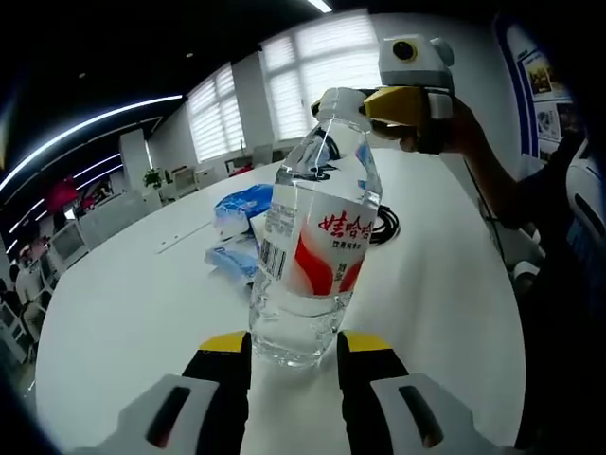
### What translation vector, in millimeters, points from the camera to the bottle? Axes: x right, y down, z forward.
12, -23, 88

